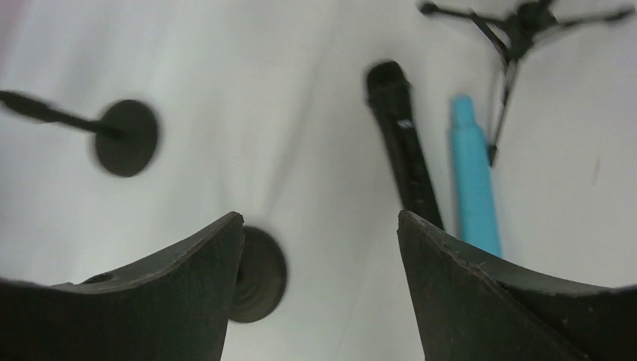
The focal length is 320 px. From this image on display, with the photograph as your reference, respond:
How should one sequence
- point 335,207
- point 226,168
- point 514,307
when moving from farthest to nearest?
point 226,168 → point 335,207 → point 514,307

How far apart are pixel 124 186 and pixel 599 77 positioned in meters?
0.574

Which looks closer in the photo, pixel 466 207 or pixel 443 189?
pixel 466 207

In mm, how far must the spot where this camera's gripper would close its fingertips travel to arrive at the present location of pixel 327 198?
221

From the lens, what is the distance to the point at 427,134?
1.151 ft

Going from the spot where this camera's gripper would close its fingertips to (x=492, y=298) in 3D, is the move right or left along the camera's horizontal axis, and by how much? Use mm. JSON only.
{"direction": "right", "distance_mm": 37}

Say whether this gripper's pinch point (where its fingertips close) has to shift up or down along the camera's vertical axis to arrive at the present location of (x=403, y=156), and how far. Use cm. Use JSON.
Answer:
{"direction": "up", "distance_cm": 4.3}

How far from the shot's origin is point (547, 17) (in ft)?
0.858

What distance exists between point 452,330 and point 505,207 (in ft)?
0.907

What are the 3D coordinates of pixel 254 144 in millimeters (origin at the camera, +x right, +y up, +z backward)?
(-83, 47, -403)

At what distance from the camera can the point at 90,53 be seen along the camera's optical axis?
19.49 inches

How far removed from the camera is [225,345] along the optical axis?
0.378m

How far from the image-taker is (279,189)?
15.23 inches

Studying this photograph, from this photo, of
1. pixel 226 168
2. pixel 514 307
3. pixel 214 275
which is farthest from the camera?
pixel 226 168

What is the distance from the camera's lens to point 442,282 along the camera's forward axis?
0.313ft

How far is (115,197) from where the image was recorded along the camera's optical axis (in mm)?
448

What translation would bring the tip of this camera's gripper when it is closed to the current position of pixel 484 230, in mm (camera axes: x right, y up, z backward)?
(150, -27, -144)

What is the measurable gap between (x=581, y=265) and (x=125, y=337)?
0.371m

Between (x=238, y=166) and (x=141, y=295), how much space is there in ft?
1.142

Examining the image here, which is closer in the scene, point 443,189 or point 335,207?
point 443,189

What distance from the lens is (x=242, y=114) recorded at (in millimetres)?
413

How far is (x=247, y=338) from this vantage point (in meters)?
0.373

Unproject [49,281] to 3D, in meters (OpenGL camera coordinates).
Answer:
(-0.389, -0.143, -0.458)

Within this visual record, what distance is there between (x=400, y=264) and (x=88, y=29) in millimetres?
579

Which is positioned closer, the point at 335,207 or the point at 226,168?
the point at 335,207

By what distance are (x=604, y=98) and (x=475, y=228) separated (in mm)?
183

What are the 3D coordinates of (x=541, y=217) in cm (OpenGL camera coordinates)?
(21.5, -3.5, -31.2)
